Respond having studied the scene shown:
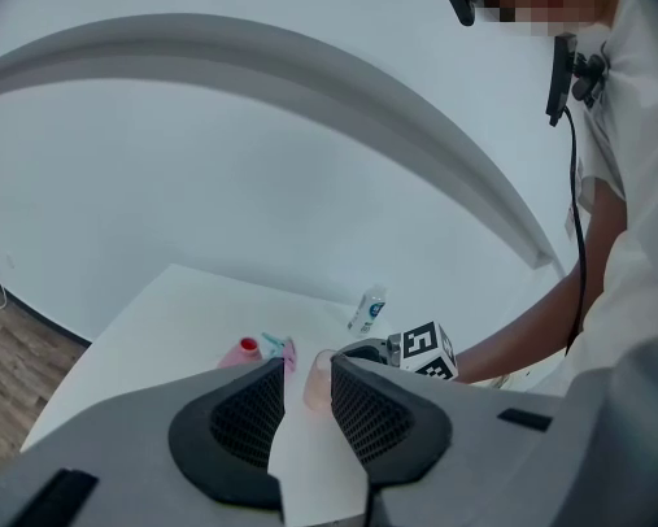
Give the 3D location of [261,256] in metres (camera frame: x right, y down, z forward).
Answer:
(-0.232, -0.025, 0.649)

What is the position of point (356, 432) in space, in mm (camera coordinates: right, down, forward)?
(16, 89, 84)

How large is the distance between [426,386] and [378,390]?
2.1 centimetres

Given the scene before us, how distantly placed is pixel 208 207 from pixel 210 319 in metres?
0.369

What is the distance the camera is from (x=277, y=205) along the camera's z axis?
1.981ft

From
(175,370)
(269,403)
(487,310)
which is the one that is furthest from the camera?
(487,310)

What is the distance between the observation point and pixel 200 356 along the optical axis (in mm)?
303

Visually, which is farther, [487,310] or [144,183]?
[487,310]

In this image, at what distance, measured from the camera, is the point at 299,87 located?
19.17 inches

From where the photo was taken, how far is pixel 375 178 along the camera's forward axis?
25.48 inches

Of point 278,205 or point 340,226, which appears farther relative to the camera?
point 340,226

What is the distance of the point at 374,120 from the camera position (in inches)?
22.62

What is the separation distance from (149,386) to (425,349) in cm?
41.4

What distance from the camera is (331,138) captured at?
22.38 inches

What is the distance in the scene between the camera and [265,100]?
480 millimetres

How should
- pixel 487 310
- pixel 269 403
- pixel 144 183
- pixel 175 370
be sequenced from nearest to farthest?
pixel 269 403 < pixel 175 370 < pixel 144 183 < pixel 487 310

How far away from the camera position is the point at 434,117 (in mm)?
498

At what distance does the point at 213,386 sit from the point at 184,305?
17.83 inches

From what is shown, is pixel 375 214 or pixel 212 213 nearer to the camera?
pixel 212 213

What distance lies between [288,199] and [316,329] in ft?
1.350

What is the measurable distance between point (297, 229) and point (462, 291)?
0.924 m

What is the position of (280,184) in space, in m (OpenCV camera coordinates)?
(-0.150, -0.251, 0.584)

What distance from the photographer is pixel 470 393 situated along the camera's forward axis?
6.2 cm
